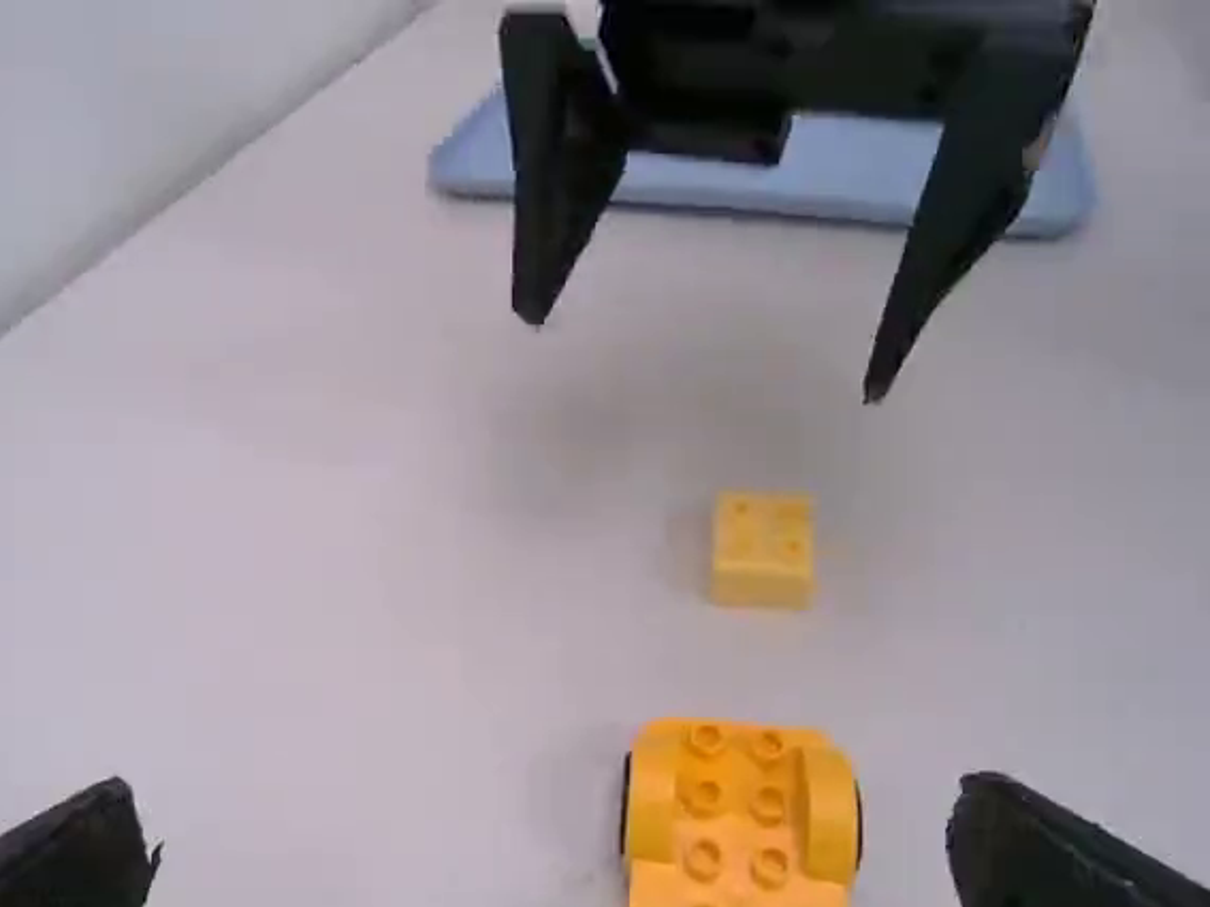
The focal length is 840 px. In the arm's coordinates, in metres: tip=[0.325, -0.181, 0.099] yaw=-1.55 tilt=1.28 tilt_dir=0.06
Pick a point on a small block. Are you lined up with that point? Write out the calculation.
Small block: pixel (762, 549)
Where the gripper would land, going straight down: below the image
Error right in the image ~ 0.057 m
Error up in the image ~ 0.148 m
Image right, in the arm's axes = (cos(yaw), sin(yaw)) = (cos(-1.55), sin(-1.55)) = (0.021, -1.000)
Image up, in the arm's axes = (-sin(yaw), cos(yaw)) = (1.000, 0.021)
Move = error right * image right + error up * image up = 0.057 * (0.021, -1.000) + 0.148 * (1.000, 0.021) = (0.149, -0.054) m
New position = tip + move = (0.325, -0.181) + (0.149, -0.054) = (0.474, -0.235) m
Length of the move = sqrt(0.149**2 + (-0.054)**2) = 0.158 m
Lined up (within 0.02 m)? 0.158 >= 0.02, so no
